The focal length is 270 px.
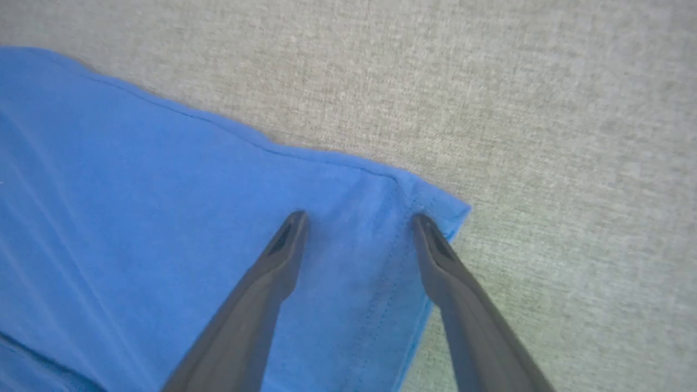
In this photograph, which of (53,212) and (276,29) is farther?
(53,212)

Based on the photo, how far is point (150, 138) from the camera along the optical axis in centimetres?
11.3

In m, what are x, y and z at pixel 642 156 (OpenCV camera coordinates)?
(0.091, -0.012, 0.079)

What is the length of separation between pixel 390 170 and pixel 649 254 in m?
0.086

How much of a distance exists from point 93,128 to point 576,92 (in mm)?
191

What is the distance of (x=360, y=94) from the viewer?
0.307ft

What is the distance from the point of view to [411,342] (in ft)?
0.317

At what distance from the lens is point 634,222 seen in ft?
0.263

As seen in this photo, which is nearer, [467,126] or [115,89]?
[467,126]

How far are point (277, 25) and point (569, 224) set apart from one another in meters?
0.121

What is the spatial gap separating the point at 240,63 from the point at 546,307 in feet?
0.455

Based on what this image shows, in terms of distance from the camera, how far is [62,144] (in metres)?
0.121

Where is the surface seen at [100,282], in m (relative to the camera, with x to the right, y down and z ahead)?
(-0.121, 0.043, 0.126)

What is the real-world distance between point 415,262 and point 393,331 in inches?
1.09

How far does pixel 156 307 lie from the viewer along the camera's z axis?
0.397ft

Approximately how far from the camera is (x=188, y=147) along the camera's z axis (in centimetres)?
11.0

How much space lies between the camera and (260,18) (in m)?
0.099

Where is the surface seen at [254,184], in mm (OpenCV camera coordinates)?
(-37, -4, 106)

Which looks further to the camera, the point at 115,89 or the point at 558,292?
the point at 115,89

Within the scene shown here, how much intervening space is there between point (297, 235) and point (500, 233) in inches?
2.66

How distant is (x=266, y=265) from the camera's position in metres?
0.080
